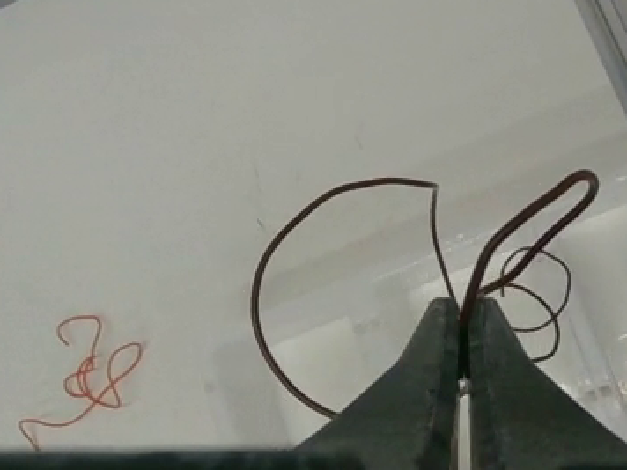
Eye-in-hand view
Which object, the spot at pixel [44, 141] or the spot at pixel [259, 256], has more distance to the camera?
the spot at pixel [44, 141]
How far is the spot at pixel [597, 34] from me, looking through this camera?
21.3 inches
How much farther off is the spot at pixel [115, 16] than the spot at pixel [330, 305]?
4.7 inches
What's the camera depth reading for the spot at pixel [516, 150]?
21.5 inches
